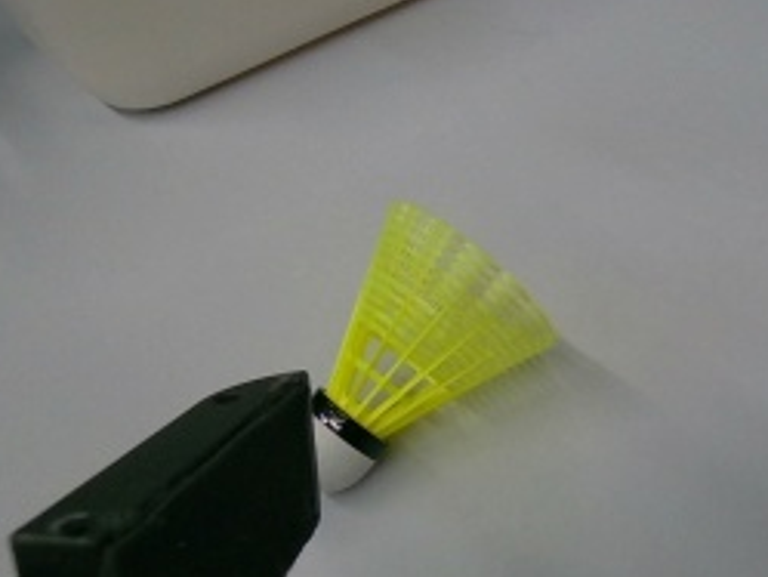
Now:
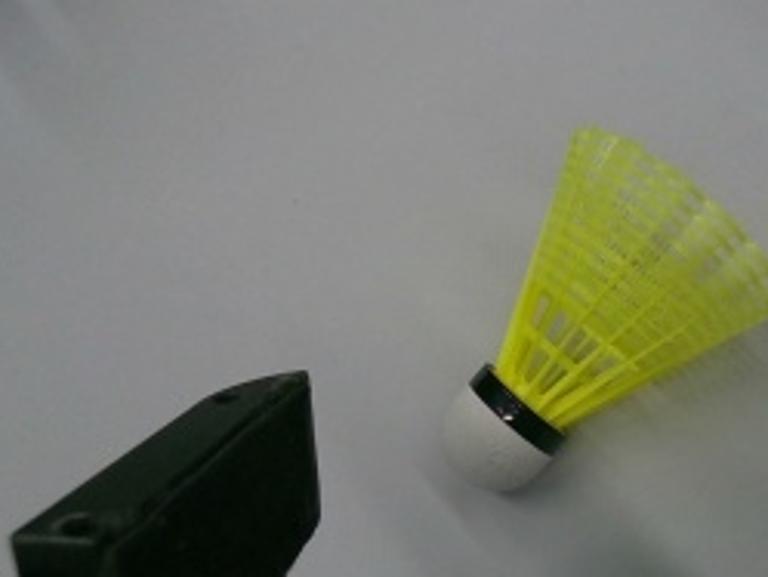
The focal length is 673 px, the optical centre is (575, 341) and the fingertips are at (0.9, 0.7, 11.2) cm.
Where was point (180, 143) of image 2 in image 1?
[106, 248]
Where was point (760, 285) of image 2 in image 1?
[540, 323]
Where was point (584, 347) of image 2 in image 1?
[405, 375]
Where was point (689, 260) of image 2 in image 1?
[488, 307]
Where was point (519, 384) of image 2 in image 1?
[350, 405]
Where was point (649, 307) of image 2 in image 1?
[456, 343]
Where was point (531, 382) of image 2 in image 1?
[361, 403]
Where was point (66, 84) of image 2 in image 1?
[15, 208]
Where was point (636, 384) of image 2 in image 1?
[446, 402]
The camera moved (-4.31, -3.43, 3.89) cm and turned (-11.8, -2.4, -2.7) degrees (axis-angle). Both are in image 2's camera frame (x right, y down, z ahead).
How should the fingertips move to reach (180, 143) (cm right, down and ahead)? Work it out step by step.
Match in image 1: (106, 248)
Lens distortion: small
Corrected for the turn = (106, 248) rotated by (11.8, 2.4, 2.7) degrees = (131, 83)
Shift in y = 83 - 143 = -60 px
Pixels from centre = 83 - 341 = -258 px
Depth = (focal length · move down - pixels from centre · move ahead) / shift = (673 · (-3.43) - (-258) · 3.89) / (-60) = (-2308.39 - (-1003.62)) / (-60) = -1304.77 / (-60) = 21.7 cm
Right of the camera = (x - centre x) · depth / focal length = (180 - 575) · 21.7 / 673 = -12.7 cm
Down from the camera = (y - centre y) · depth / focal length = (143 - 341) · 21.7 / 673 = -6.4 cm
Offset = (right, down, depth) - fingertips = (-12.7, -6.4, 21.7) - (0.9, 0.7, 11.2) = (-13.6, -7.1, 10.5) cm
Between the fingers? no
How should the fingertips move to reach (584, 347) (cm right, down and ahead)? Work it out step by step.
Match in image 1: (405, 375)
Lens distortion: small
Corrected for the turn = (405, 375) rotated by (11.8, 2.4, 2.7) degrees = (435, 228)
Shift in x = 435 - 584 = -149 px
Pixels from centre = 435 - 575 = -140 px
Depth = (focal length · move right - pixels from centre · move ahead) / shift = (673 · (-4.31) - (-140) · 3.89) / (-149) = (-2900.63 - (-544.6)) / (-149) = -2356.03 / (-149) = 15.8 cm
Right of the camera = (x - centre x) · depth / focal length = (584 - 575) · 15.8 / 673 = 0.2 cm
Down from the camera = (y - centre y) · depth / focal length = (347 - 341) · 15.8 / 673 = 0.1 cm
Offset = (right, down, depth) - fingertips = (0.2, 0.1, 15.8) - (0.9, 0.7, 11.2) = (-0.7, -0.6, 4.6) cm
Between the fingers? no
